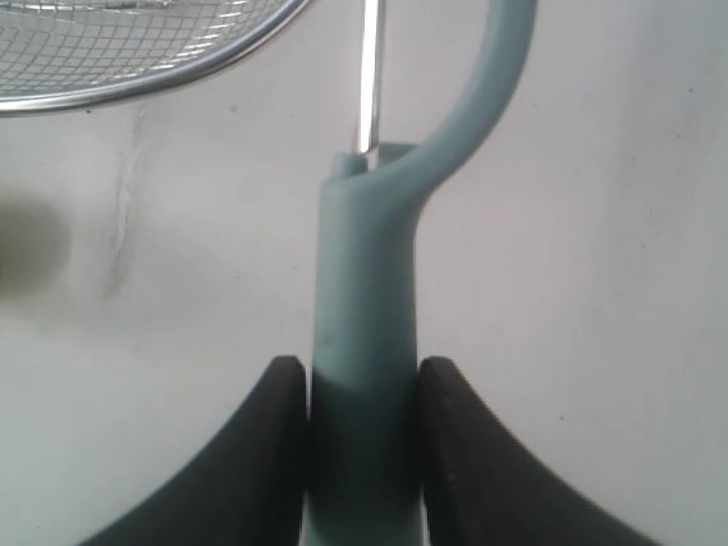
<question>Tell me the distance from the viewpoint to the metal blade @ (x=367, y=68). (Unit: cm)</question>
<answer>Approximately 26 cm.</answer>
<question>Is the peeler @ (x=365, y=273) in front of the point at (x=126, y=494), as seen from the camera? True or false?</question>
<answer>True.</answer>
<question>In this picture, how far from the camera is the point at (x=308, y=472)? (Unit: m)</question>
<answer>Depth: 0.11 m.</answer>
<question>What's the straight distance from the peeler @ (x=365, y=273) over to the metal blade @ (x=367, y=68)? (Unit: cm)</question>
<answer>Looks like 17 cm.</answer>
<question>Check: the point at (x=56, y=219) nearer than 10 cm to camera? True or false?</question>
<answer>False.</answer>
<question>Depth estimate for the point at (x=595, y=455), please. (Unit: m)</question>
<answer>0.28 m or so.</answer>
